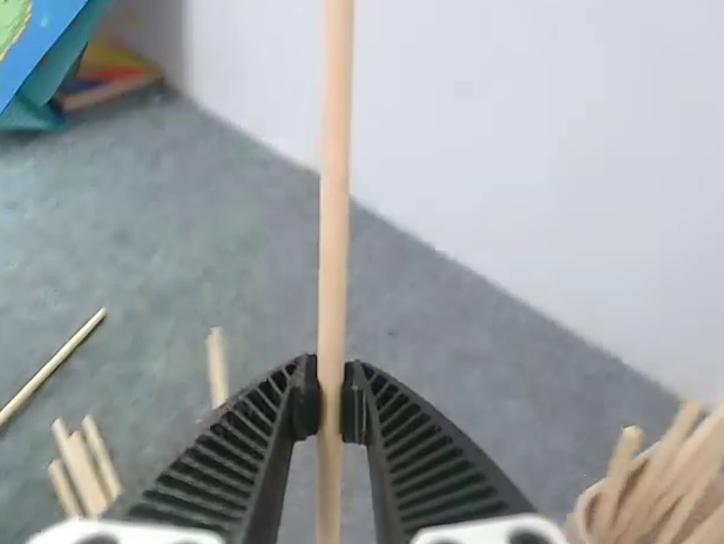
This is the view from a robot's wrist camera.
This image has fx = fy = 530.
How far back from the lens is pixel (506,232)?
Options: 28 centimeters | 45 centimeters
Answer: 45 centimeters
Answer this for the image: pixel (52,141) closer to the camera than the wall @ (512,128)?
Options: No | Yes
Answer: No
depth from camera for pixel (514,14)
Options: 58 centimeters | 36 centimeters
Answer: 36 centimeters
